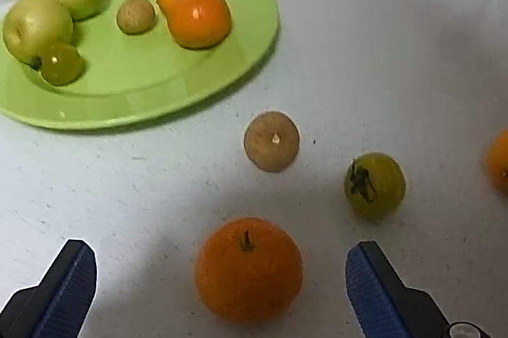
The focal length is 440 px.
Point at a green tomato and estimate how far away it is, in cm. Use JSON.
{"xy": [373, 185], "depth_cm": 18.1}
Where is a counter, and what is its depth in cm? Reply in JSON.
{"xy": [369, 50], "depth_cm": 29.1}
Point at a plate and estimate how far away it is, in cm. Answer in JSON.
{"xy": [247, 57], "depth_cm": 25.8}
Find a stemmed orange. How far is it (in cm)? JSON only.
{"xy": [249, 270], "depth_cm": 14.7}
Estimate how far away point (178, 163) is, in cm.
22.8
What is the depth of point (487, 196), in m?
0.198
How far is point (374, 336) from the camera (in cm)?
9.1
